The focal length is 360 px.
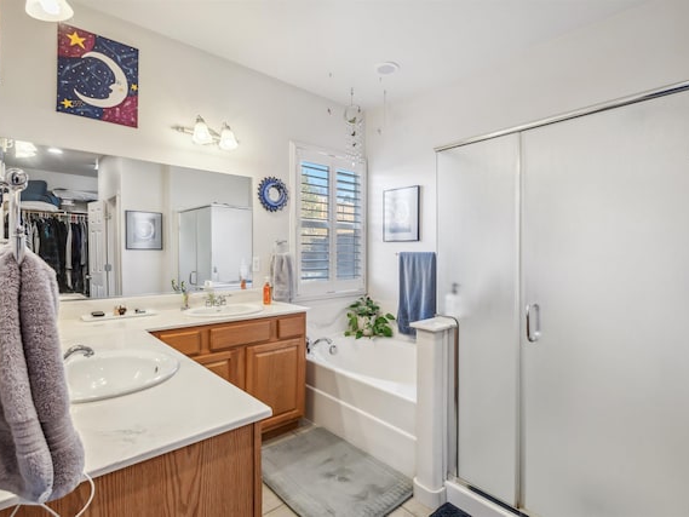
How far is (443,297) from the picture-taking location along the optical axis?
1903 mm

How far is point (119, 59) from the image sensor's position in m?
2.35

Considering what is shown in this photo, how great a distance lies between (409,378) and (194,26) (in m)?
3.09

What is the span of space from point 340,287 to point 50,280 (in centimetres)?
305

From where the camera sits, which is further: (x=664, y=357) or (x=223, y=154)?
(x=223, y=154)

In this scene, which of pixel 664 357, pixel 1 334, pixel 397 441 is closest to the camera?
pixel 1 334

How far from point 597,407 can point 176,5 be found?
3064mm

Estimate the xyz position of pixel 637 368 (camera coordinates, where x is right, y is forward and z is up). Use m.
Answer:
(1.10, 1.31, -0.41)

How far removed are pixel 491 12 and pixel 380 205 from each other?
1.83 meters

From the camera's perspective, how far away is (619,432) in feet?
4.43

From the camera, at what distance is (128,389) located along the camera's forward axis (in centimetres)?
103

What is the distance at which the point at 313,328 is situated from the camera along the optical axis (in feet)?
11.0

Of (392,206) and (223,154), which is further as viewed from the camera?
(392,206)

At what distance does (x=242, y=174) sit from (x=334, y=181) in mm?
944

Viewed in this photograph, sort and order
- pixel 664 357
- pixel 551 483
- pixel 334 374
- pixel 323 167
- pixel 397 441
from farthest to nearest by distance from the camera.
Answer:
pixel 323 167 → pixel 334 374 → pixel 397 441 → pixel 551 483 → pixel 664 357

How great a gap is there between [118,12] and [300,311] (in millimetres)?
2257

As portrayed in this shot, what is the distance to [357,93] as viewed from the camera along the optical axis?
10.9ft

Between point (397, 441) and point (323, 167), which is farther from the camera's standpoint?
point (323, 167)

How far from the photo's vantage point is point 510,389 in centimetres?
163

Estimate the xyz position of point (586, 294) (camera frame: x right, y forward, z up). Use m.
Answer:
(0.99, 1.43, -0.15)

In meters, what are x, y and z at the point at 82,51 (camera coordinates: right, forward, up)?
(-1.60, 2.23, 1.27)

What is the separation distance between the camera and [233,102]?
286 cm

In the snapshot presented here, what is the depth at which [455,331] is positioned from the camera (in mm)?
1832
